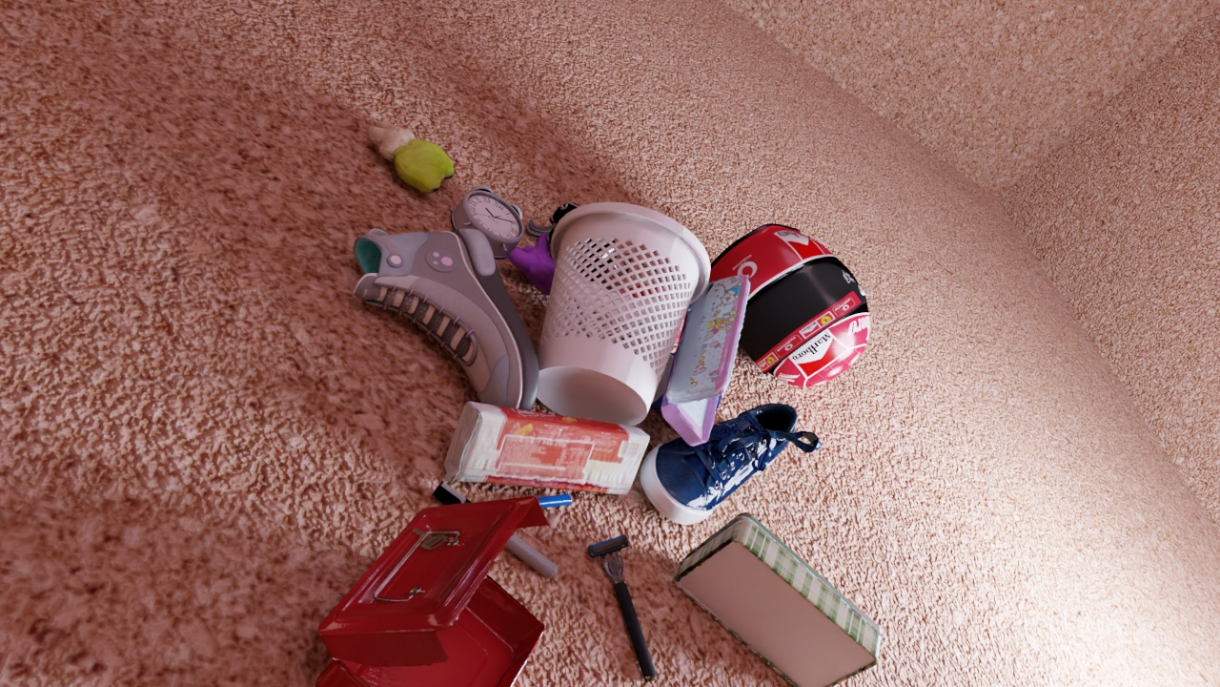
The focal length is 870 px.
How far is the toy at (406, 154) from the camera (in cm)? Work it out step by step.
Opposite edges: (373, 125), (437, 188)
Real size ≈ 11.7 cm
Apparent size = √((437 - 373)² + (188 - 125)²) = 90 px
Distance from the camera = focal length × real size / apparent size = 870 × 11.7 / 90 = 113.1 cm
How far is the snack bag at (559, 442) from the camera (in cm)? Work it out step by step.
Opposite edges: (451, 441), (643, 456)
Real size ≈ 19.9 cm
Apparent size = √((643 - 451)² + (456 - 441)²) = 193 px
Distance from the camera = focal length × real size / apparent size = 870 × 19.9 / 193 = 89.7 cm
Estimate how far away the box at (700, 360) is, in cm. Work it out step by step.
Opposite edges: (738, 274), (687, 444)
Real size ≈ 21.2 cm
Apparent size = √((738 - 687)² + (444 - 274)²) = 177 px
Distance from the camera = focal length × real size / apparent size = 870 × 21.2 / 177 = 104.2 cm
